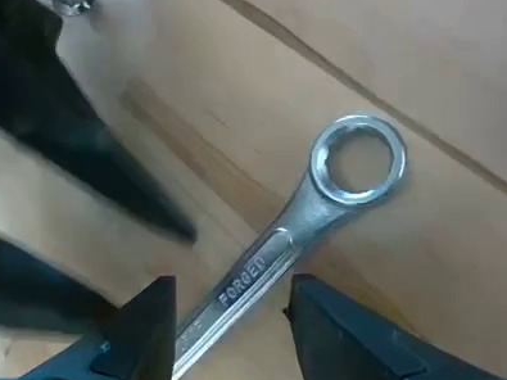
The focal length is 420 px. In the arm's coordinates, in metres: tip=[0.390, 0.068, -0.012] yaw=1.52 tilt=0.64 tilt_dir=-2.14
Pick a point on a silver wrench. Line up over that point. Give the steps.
Silver wrench: at (247, 280)
Going straight down, the gripper lands at: (252, 294)
Offset right in the picture ~ -0.001 m
Offset up in the picture ~ 0.004 m
Picture right, in the arm's axes = (cos(yaw), sin(yaw)) = (cos(1.52), sin(1.52)) = (0.051, 0.999)
Picture up, in the arm's axes = (-sin(yaw), cos(yaw)) = (-0.999, 0.051)
Move = offset right * picture right + offset up * picture up = -0.001 * (0.051, 0.999) + 0.004 * (-0.999, 0.051) = (-0.004, -0.001) m
New position = tip + move = (0.390, 0.068) + (-0.004, -0.001) = (0.386, 0.067) m
Distance to move = sqrt((-0.004)**2 + (-0.001)**2) = 0.004 m
Already lined up (within 0.02 m)? 0.004 < 0.02, so yes
